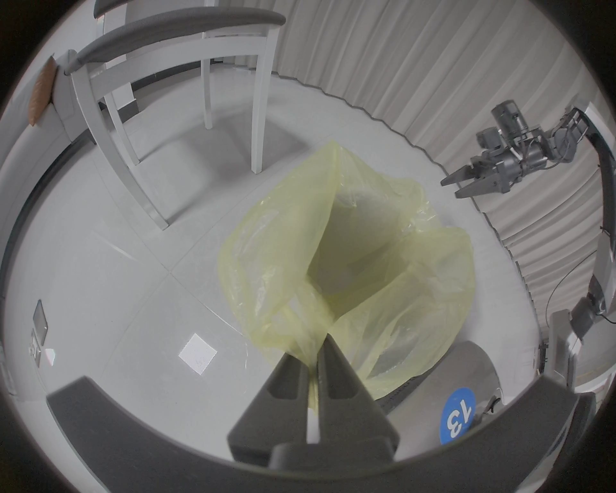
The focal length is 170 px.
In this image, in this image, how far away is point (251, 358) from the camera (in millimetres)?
312

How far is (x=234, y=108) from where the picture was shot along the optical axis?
26.09 inches

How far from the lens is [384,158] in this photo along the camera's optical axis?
0.780m

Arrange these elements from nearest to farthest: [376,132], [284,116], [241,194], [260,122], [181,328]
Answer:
[181,328] < [260,122] < [241,194] < [284,116] < [376,132]

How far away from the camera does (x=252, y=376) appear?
29.6cm

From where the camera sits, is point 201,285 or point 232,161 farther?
point 232,161

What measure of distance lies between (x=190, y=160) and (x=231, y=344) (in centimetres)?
59.8

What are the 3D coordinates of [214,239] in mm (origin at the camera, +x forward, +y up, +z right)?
(396, 20, -244)

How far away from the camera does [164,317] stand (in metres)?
0.289

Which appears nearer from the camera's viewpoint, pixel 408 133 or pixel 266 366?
pixel 266 366

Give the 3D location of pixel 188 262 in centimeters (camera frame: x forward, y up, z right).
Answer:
(35.5, -3.7, -29.6)

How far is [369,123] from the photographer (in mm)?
959

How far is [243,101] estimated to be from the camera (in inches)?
27.94

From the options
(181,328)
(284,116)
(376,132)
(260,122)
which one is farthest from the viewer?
(376,132)

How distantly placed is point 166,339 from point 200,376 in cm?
11.3

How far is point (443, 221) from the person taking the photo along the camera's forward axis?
0.719 metres

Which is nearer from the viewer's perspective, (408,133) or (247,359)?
(247,359)

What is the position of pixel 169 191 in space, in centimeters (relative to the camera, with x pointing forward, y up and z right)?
(40.6, 17.4, -43.4)

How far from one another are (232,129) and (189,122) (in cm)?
24.3

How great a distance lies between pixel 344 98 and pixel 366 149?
72.7cm

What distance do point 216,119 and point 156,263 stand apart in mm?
697

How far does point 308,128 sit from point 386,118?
762 millimetres

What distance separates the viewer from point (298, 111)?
77.0 cm
